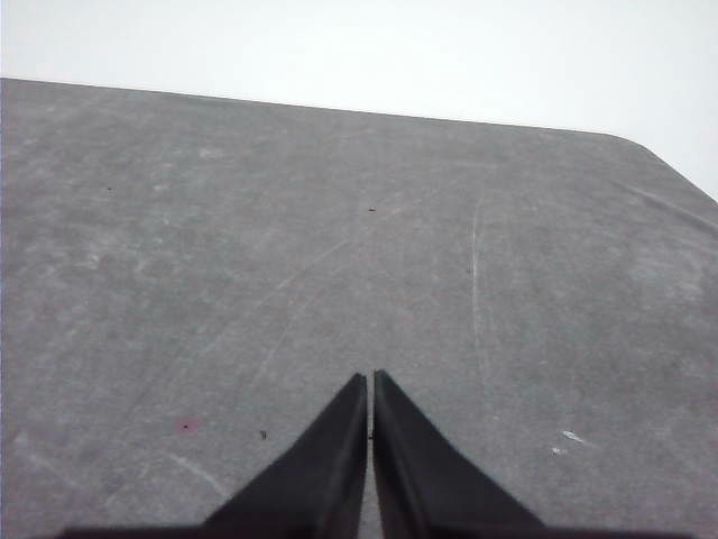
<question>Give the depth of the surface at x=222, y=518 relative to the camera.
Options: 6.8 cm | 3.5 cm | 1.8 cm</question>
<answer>6.8 cm</answer>
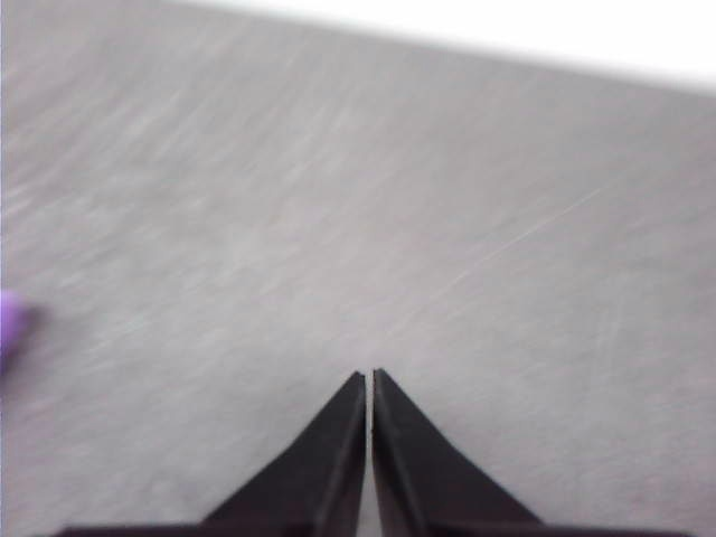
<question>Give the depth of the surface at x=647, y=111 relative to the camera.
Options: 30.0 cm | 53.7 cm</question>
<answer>53.7 cm</answer>
